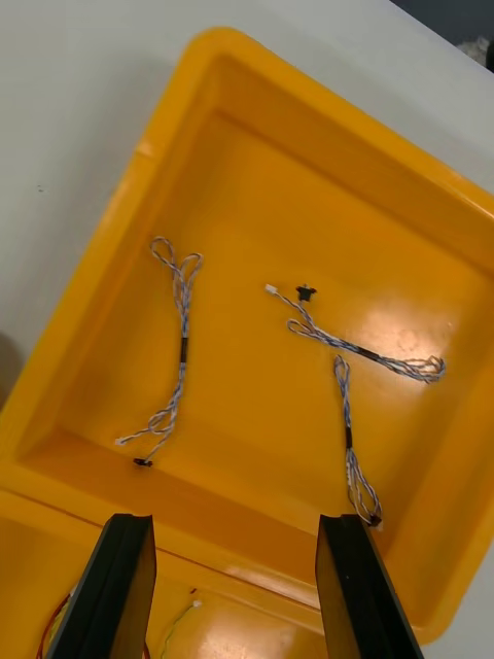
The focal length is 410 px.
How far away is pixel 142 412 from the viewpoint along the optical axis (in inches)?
12.33

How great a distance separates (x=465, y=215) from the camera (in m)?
0.29

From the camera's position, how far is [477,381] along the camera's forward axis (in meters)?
0.35

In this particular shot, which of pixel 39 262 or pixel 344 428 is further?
pixel 344 428

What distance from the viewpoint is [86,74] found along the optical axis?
0.955 feet

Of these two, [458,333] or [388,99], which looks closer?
[388,99]

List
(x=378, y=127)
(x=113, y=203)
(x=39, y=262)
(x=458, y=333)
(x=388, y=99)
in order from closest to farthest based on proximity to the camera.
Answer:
(x=113, y=203)
(x=378, y=127)
(x=39, y=262)
(x=388, y=99)
(x=458, y=333)

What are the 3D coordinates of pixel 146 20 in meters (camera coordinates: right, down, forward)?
(-0.067, -0.226, 0.294)

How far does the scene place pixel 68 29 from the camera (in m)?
0.29

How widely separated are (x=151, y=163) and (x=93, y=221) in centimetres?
8.4

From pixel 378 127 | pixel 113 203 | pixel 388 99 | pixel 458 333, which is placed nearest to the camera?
pixel 113 203

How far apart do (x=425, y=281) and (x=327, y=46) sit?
20.2 centimetres

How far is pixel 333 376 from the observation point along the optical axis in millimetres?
334

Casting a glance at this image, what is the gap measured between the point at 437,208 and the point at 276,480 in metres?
0.24

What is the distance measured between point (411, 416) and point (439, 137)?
23.3 cm

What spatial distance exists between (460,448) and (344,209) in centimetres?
22.5

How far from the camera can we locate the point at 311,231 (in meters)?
0.32

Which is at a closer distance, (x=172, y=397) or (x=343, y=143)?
(x=343, y=143)

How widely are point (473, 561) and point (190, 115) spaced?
0.37 meters

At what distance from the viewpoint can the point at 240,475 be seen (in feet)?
1.08

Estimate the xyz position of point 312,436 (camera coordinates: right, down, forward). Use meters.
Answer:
(0.061, 0.088, 0.335)

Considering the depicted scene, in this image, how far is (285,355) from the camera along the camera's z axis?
32.6 centimetres

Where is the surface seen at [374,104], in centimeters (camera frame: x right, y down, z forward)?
(10.8, -17.9, 32.0)
